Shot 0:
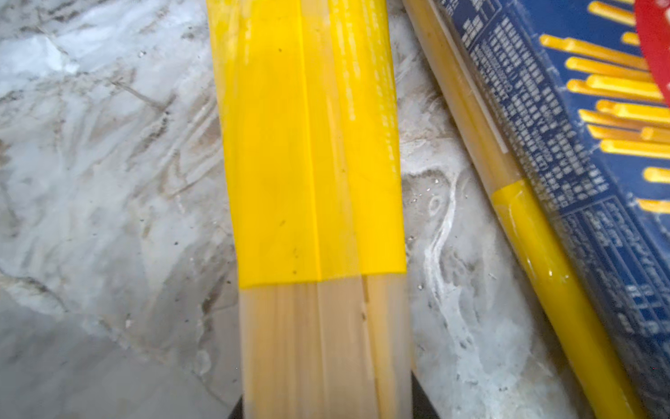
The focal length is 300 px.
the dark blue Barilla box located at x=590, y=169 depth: 0.080 m
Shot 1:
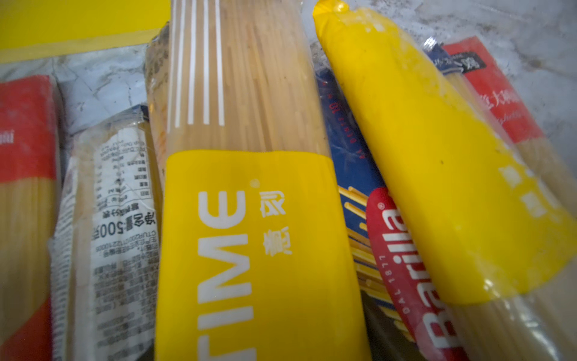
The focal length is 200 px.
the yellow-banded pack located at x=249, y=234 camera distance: 0.068 m
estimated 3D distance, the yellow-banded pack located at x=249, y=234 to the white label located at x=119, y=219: 0.105 m
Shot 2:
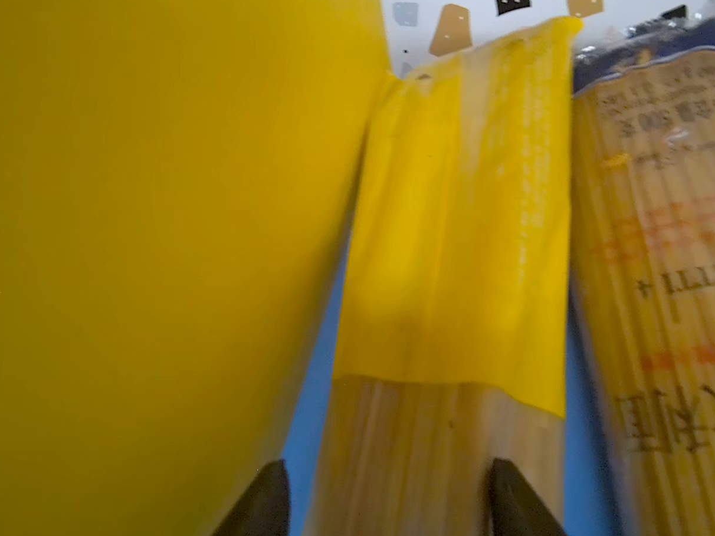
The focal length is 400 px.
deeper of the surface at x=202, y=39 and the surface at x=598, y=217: The surface at x=598, y=217
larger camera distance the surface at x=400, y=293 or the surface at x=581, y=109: The surface at x=581, y=109
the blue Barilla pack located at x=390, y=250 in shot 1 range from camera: 0.094 m
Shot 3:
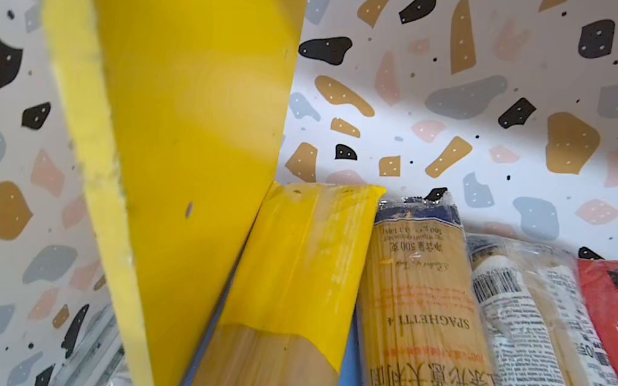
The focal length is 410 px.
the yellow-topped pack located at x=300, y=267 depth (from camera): 0.259 m
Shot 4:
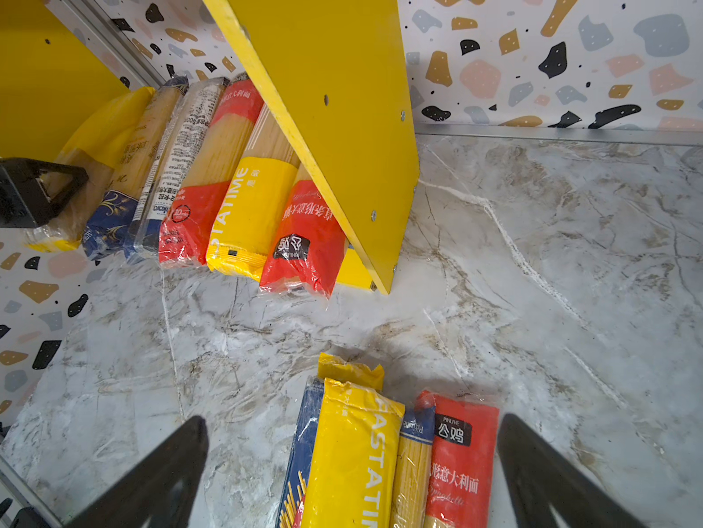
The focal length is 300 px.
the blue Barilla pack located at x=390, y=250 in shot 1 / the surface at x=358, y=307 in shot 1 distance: 0.034 m
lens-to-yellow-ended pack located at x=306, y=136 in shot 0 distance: 0.105 m
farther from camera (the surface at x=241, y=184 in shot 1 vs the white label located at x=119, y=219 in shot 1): The white label located at x=119, y=219 in shot 1
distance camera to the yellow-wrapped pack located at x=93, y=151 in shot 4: 0.417 m
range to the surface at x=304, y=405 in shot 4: 0.335 m
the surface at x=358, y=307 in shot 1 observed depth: 0.072 m
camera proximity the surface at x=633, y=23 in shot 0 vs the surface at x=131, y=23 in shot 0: The surface at x=633, y=23 in shot 0
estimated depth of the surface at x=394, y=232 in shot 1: 0.095 m
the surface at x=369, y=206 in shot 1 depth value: 0.101 m
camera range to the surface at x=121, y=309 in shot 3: 0.130 m
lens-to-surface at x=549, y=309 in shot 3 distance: 0.279 m
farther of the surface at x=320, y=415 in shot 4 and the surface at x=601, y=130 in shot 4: The surface at x=601, y=130 in shot 4
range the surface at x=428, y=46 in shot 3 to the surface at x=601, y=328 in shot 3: 0.245 m
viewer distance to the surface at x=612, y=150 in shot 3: 0.418 m
